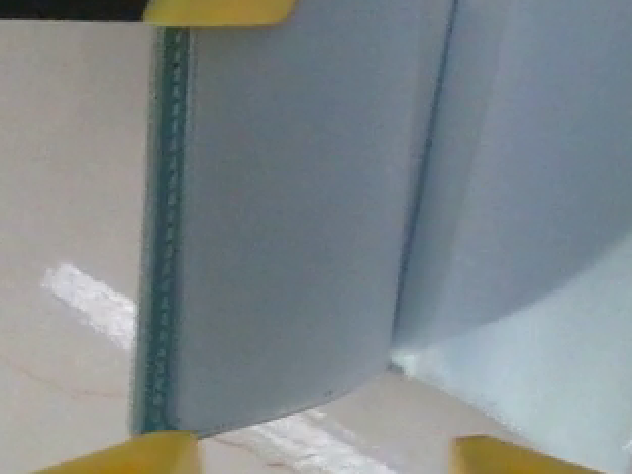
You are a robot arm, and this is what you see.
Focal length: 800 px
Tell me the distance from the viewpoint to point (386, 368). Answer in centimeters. 19.3 cm.
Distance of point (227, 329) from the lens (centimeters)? 13.9 cm.
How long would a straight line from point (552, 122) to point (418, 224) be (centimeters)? 3.8 cm.
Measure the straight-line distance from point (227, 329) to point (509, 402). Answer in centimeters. 6.6 cm.
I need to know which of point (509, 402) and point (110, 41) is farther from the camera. Point (110, 41).
